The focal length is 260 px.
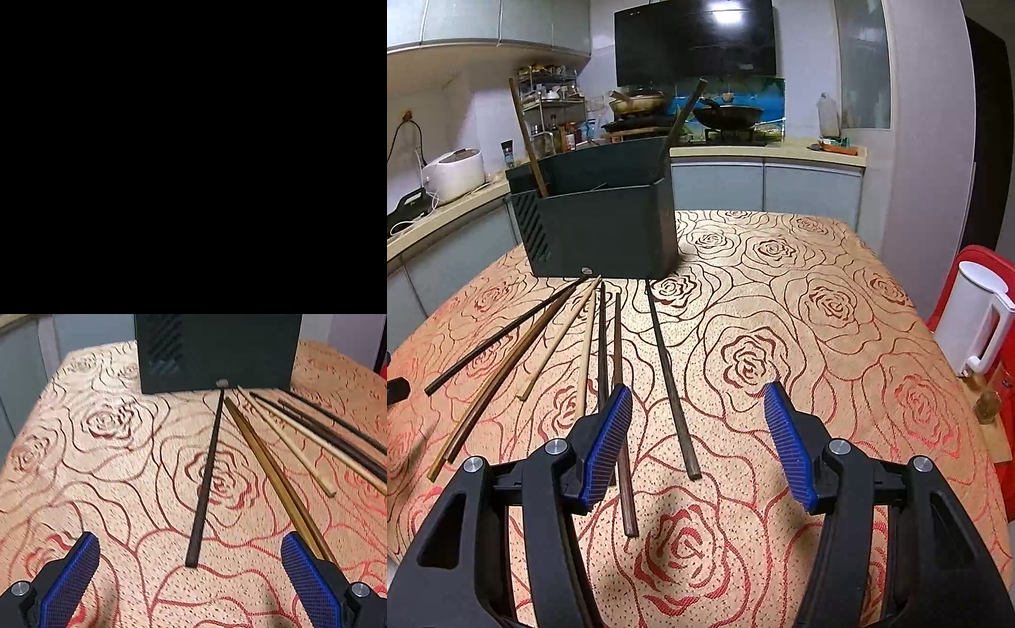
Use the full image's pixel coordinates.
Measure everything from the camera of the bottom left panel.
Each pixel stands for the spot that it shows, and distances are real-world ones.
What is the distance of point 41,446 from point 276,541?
23.8cm

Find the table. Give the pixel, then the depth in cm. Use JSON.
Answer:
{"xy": [103, 482], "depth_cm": 20.7}

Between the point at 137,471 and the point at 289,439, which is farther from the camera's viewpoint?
the point at 289,439

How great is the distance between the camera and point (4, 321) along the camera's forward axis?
608mm

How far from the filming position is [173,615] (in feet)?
0.433

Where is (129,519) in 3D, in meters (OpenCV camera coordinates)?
(-0.045, 0.035, 0.180)

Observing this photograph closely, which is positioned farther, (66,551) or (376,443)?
(376,443)

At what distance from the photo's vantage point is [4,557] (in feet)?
0.481

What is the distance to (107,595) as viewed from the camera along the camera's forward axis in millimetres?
138

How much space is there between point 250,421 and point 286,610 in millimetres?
200

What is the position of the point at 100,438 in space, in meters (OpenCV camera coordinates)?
(-0.093, -0.032, 0.252)

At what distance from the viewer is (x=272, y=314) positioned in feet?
0.888

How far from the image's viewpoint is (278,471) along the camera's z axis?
215mm

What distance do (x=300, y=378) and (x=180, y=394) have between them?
20.6 cm

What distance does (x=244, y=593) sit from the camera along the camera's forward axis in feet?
0.466

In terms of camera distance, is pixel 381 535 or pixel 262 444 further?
pixel 262 444

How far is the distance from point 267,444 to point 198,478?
0.082 meters

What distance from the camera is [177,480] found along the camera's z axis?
211 mm
